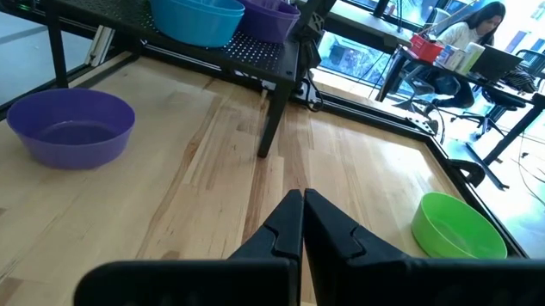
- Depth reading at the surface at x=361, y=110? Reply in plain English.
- It's roughly 70.5cm from the lens.
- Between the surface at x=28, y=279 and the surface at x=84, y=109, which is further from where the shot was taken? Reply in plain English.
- The surface at x=84, y=109 is the more distant one.
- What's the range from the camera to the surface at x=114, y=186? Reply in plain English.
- About 31.4cm.
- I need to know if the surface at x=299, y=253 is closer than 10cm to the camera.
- Yes.
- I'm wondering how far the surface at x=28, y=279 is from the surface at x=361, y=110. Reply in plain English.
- Approximately 67.3cm.
